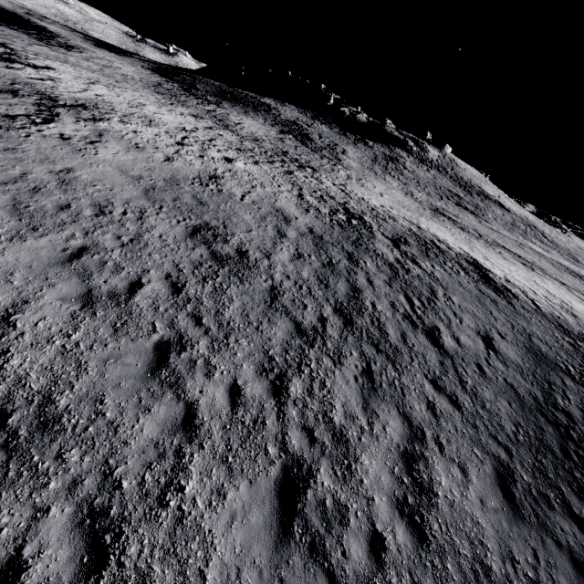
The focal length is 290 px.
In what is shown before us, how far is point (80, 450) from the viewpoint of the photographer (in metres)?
5.13

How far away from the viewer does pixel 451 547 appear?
236 inches

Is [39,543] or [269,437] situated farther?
[269,437]

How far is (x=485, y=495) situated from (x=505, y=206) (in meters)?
78.9

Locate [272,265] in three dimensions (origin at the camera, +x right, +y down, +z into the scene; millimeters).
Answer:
(-762, -1010, 11336)

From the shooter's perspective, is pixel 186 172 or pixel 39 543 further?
pixel 186 172

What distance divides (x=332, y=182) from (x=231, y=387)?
25.5 metres

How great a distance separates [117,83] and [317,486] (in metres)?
40.5

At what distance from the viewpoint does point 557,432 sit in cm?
945

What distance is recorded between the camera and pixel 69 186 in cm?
1038

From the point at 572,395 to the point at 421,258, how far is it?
30.6ft

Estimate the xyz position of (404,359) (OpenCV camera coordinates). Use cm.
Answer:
(379, 229, 982)

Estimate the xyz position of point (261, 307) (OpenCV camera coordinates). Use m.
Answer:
(-0.98, 0.51, 9.34)

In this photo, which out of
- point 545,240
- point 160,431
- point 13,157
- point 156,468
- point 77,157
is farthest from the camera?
point 545,240

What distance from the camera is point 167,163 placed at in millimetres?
15133

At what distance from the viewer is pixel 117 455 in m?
5.25

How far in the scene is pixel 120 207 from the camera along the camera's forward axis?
1057 centimetres

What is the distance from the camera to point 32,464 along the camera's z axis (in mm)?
4777

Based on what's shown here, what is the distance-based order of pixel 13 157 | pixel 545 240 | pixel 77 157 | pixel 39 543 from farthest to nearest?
pixel 545 240 > pixel 77 157 > pixel 13 157 > pixel 39 543

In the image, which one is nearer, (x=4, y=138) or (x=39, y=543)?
(x=39, y=543)

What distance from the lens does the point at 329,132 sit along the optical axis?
61562mm

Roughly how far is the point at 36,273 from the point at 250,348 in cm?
568

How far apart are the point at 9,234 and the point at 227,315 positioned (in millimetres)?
6181
